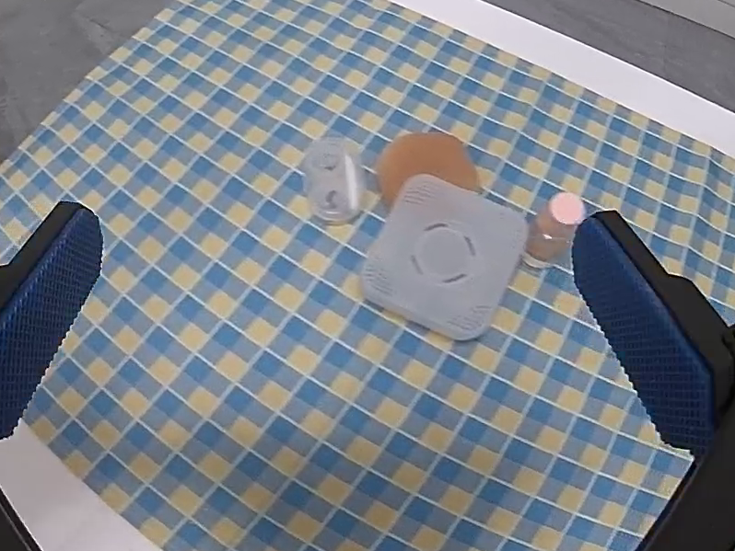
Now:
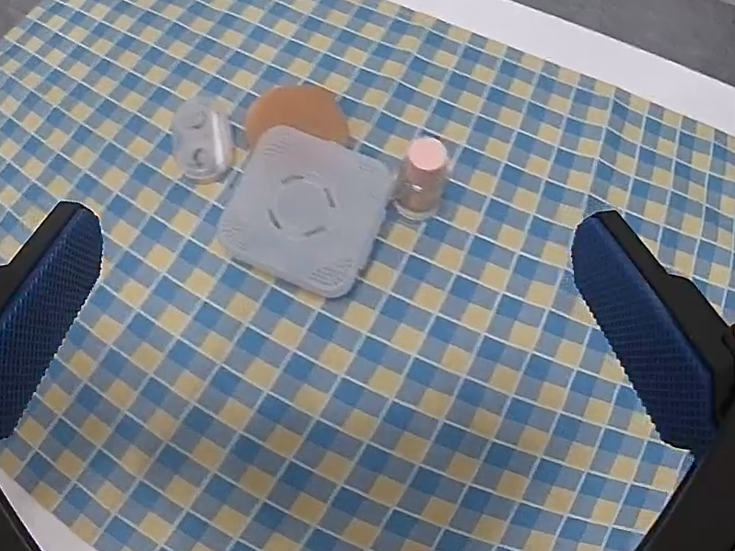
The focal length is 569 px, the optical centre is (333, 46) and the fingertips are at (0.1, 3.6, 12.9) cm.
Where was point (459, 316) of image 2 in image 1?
[574, 359]
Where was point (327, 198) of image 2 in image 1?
[468, 246]
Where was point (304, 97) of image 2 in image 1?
[437, 144]
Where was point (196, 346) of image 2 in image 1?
[326, 385]
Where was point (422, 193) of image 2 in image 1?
[552, 243]
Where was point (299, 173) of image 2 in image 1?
[442, 221]
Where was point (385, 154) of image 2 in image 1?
[510, 204]
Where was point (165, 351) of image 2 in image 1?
[293, 390]
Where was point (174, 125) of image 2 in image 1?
[304, 164]
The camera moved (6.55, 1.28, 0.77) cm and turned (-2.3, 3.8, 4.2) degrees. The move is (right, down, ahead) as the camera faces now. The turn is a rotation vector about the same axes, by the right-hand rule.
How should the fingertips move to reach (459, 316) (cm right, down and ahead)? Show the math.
Same point in image 1: (574, 359)
Lens distortion: too large to triangulate
Estimated depth ≈ 28.2 cm
Right of the camera ≈ 6.9 cm
Down from the camera ≈ 14.9 cm
From the fingertips = (right, down, depth) − fingertips = (6.9, 14.9, 28.2) − (0.1, 3.6, 12.9) = (6.8, 11.3, 15.3) cm
Between the fingers? no
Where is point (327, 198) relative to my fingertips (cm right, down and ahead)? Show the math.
Same point in image 1: (468, 246)
Lens distortion: too large to triangulate
Estimated depth ≈ 29.7 cm
Right of the camera ≈ -0.3 cm
Down from the camera ≈ 8.1 cm
From the fingertips = (right, down, depth) − fingertips = (-0.3, 8.1, 29.7) − (0.1, 3.6, 12.9) = (-0.4, 4.5, 16.8) cm
Between the fingers? no
